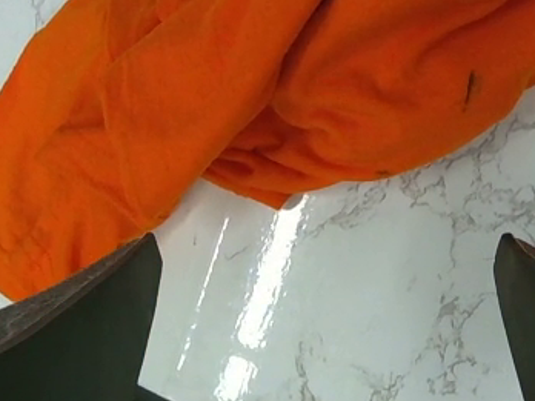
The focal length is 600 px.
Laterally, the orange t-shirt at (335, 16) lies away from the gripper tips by 0.4cm right.
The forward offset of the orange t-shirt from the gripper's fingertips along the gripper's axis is 9.8cm.
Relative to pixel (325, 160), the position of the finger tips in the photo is lower.
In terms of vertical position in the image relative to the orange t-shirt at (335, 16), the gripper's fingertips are further down.
